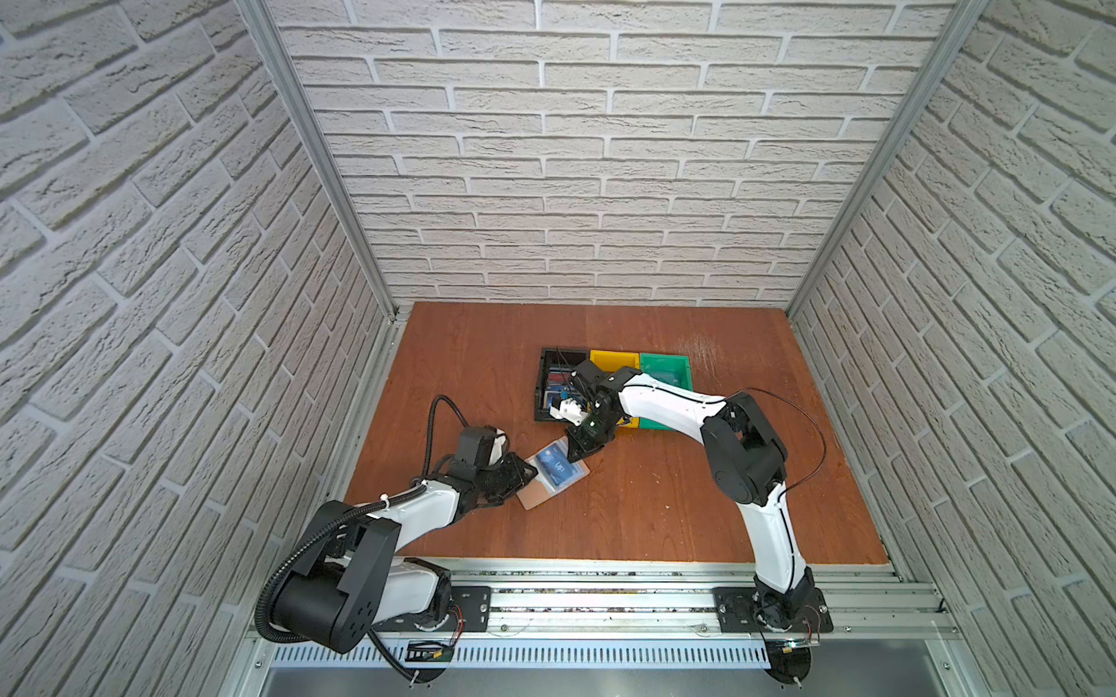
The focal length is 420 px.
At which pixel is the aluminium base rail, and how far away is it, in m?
(537, 605), 0.771 m
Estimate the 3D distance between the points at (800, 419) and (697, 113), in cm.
73.8
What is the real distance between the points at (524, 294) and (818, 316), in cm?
83.7
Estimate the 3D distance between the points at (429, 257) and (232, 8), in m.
0.573
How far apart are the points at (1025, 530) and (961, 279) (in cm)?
40.7
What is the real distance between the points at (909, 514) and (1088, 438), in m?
0.363
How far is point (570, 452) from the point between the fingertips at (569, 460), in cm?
2.8
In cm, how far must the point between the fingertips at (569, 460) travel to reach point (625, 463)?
12.8
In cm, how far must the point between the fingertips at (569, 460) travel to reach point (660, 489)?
20.5
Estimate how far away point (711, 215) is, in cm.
106.1
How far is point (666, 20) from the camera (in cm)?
74.2
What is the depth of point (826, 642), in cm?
73.2
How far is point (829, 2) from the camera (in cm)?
72.6
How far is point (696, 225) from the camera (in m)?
1.082
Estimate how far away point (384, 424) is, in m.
0.998
